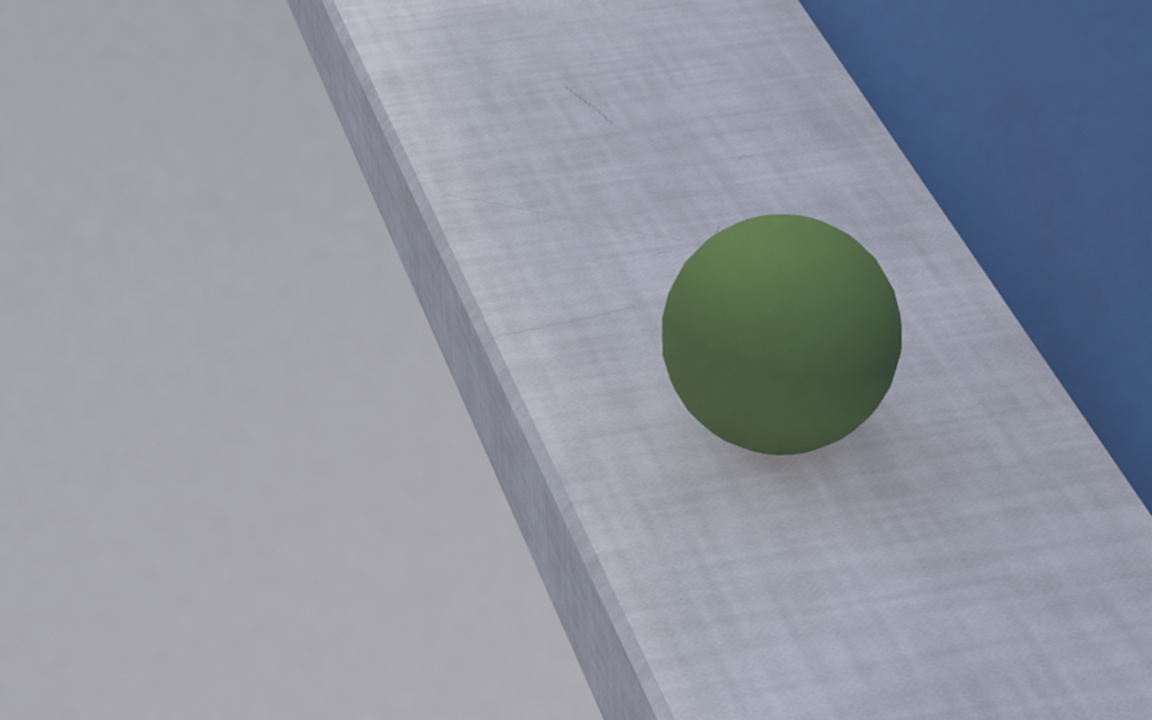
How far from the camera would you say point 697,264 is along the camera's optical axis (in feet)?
1.86

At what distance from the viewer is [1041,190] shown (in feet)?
1.95

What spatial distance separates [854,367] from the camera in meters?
0.56

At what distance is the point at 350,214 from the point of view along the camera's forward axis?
278.3 centimetres

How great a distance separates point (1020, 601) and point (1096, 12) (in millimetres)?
102

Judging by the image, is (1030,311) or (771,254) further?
(1030,311)

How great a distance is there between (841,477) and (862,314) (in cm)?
3.2

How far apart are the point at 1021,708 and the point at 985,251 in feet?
0.49

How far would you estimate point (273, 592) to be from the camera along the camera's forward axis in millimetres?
2267

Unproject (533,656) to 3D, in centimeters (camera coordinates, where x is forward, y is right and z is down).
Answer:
(218.6, -2.9, 20.1)

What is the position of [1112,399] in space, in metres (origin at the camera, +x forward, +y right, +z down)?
(0.570, 0.095, 0.007)

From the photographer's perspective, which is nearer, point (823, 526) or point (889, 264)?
point (823, 526)

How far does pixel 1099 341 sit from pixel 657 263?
108 mm

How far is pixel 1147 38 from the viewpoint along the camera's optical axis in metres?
0.53

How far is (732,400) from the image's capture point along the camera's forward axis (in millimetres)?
560

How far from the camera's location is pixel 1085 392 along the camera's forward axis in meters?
0.58

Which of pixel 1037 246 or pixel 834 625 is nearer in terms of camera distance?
pixel 834 625
